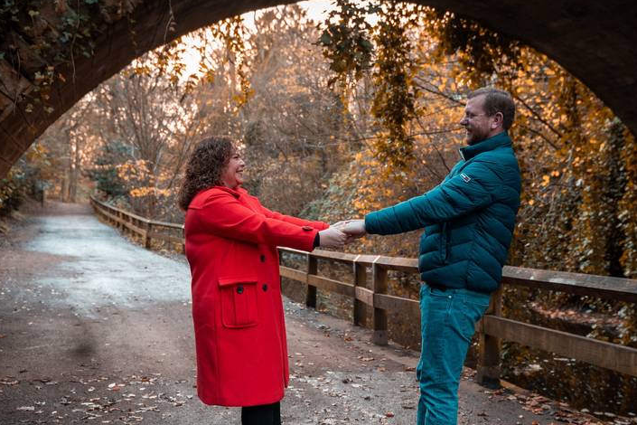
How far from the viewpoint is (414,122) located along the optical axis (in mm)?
12771

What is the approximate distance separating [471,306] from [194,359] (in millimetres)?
4126

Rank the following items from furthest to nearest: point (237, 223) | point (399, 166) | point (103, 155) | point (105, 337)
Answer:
point (103, 155) → point (399, 166) → point (105, 337) → point (237, 223)

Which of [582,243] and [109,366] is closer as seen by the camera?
[109,366]

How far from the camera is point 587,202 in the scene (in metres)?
10.4

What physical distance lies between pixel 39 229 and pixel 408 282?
17317 millimetres

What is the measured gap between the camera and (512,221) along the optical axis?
307 centimetres

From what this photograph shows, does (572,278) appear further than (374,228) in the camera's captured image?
Yes

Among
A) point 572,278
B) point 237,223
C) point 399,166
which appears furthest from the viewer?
point 399,166

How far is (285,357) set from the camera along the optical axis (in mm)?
3296

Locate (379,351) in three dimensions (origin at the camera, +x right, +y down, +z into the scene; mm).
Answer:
(693, 1563, 7052)

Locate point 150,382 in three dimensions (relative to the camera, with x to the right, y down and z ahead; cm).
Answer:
(-148, 151, 564)

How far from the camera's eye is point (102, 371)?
5.99 meters

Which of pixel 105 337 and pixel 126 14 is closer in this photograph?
pixel 126 14

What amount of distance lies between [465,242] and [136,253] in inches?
623

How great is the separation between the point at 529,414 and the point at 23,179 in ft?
80.8

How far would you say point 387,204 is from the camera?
14088 millimetres

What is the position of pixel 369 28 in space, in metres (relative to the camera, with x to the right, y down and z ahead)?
(0.47, -1.69, 5.87)

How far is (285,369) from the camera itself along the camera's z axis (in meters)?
3.29

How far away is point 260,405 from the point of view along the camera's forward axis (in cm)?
309

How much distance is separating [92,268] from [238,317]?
482 inches

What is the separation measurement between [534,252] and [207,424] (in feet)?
30.7

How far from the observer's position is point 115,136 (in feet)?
100.0
